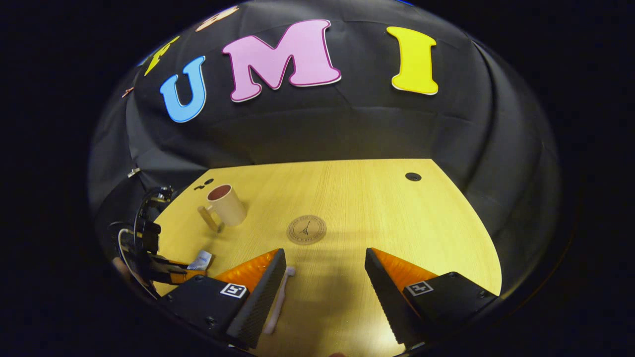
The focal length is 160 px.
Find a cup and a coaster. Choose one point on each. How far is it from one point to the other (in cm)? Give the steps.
Cup: at (226, 204), depth ≈ 33.8 cm
Coaster: at (306, 229), depth ≈ 33.8 cm
Gap across the image ≈ 20.4 cm
Depth gap = 33.8 − 33.8 = 0.0 cm
Straight-line distance = √(gap across the image² + depth gap²) = √(20.4² + 0.0²) = 20.4 cm
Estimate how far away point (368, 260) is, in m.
0.13
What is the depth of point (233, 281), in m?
0.08
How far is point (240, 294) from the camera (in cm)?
6.0
